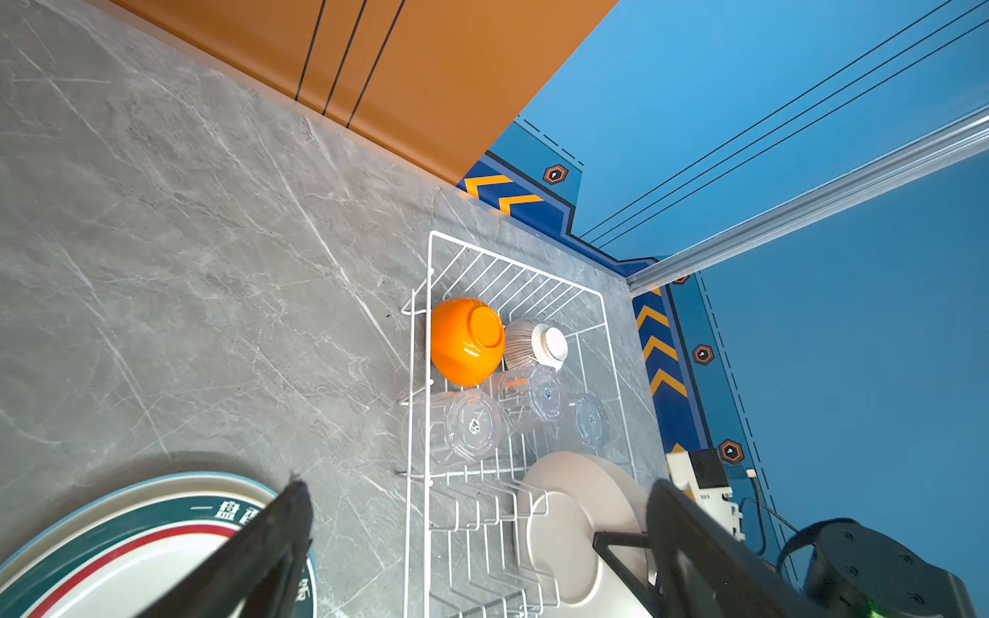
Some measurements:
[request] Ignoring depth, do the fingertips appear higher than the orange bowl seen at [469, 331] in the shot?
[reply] No.
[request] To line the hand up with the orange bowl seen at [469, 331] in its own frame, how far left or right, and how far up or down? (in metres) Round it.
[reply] It's 0.01 metres to the left and 0.13 metres down.
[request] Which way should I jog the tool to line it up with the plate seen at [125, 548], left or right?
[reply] Going by the photo, left.
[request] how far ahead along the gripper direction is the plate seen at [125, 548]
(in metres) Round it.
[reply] 0.09 metres or so.
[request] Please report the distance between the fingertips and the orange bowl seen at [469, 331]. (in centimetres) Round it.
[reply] 33 centimetres away.
